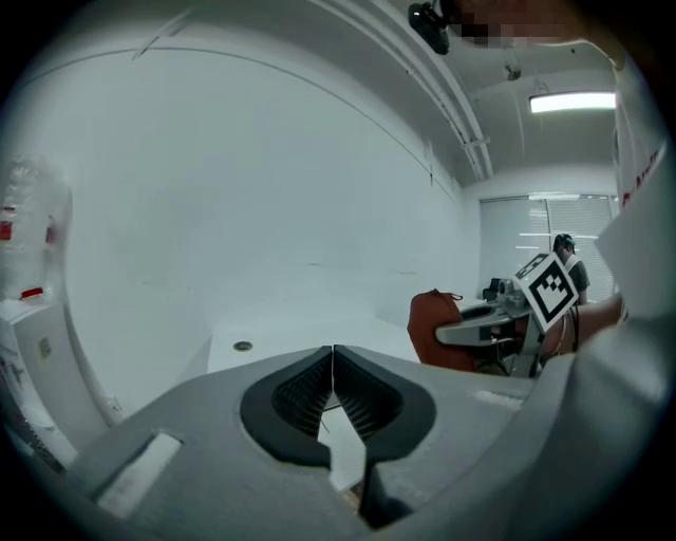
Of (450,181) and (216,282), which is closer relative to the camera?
(216,282)

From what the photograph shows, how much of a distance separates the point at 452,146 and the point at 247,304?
348.5 cm

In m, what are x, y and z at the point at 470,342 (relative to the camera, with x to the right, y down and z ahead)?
(0.165, 0.092, 0.155)

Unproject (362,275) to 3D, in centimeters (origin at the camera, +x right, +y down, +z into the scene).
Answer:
(14.0, 3.6, 91.3)

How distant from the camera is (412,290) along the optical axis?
4.130 feet

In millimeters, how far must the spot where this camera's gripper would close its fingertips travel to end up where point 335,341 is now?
560

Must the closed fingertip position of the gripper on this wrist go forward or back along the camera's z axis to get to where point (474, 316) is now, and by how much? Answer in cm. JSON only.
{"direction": "forward", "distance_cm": 9.2}

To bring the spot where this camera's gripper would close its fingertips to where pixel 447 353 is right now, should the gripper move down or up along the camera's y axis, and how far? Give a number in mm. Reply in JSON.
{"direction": "down", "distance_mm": 62}

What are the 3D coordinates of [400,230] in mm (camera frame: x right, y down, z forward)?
(463, -285, 1127)

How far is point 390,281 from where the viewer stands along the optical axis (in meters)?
1.071

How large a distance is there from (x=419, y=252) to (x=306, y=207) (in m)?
1.066

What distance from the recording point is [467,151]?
1512 mm

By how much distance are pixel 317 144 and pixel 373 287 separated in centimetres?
88.0

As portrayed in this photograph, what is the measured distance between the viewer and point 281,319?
0.650m

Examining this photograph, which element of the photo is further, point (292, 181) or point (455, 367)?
point (292, 181)

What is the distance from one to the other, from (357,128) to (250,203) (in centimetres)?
88.3

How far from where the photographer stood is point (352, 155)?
2.752ft

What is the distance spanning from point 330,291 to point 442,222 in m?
1.647

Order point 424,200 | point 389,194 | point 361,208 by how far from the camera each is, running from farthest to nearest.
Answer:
point 424,200 → point 389,194 → point 361,208

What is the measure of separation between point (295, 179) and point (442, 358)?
0.792m

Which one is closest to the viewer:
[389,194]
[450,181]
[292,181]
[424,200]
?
[292,181]

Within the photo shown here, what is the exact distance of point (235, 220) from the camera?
0.528 meters

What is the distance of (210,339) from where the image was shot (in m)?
0.474

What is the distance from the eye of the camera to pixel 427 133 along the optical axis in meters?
1.542

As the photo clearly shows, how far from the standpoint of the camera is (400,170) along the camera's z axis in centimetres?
113.5

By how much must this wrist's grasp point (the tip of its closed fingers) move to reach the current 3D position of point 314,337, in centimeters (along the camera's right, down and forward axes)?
(-11.0, 23.4, 52.1)

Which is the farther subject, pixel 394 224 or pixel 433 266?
pixel 433 266
